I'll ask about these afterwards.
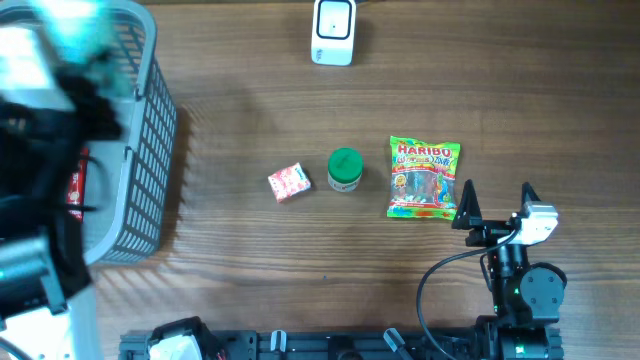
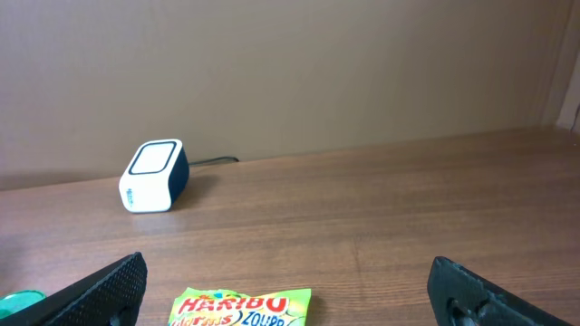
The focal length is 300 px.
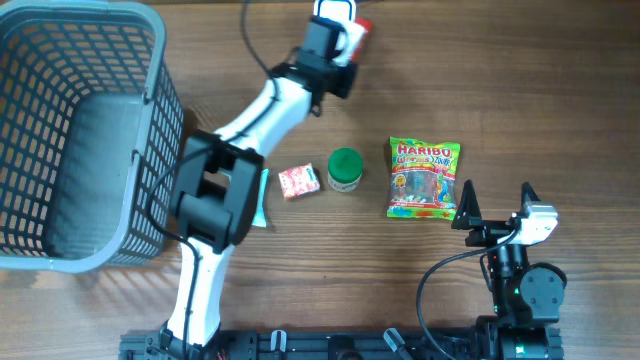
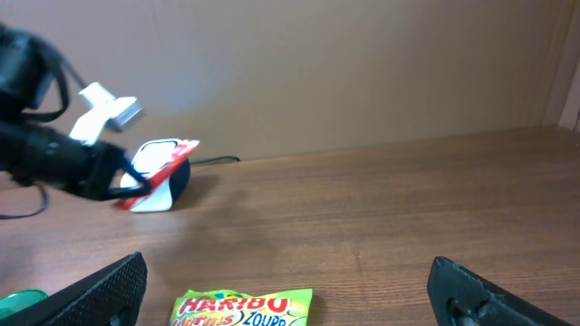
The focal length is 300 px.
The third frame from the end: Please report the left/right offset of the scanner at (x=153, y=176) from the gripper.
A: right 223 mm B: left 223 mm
B

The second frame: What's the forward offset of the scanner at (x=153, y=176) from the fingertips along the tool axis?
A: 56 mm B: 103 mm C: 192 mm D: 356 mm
D

